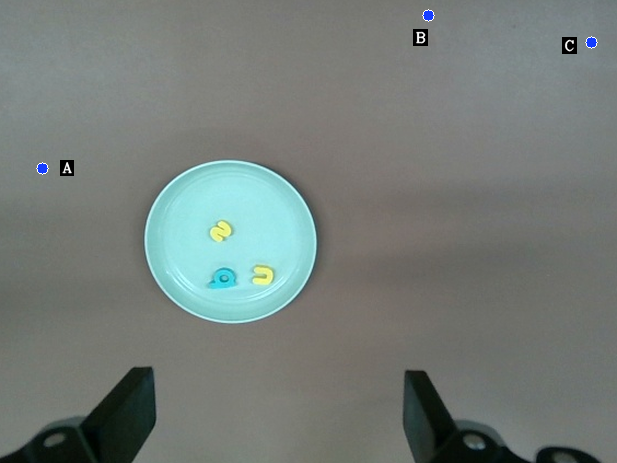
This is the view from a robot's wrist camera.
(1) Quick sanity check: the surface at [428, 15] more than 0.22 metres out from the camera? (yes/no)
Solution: Yes.
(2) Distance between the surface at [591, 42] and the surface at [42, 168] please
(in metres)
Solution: Close to 0.653 metres.
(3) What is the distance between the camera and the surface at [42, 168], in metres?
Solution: It's 0.482 metres away.
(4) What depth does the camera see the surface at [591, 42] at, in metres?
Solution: It's about 0.484 metres away.
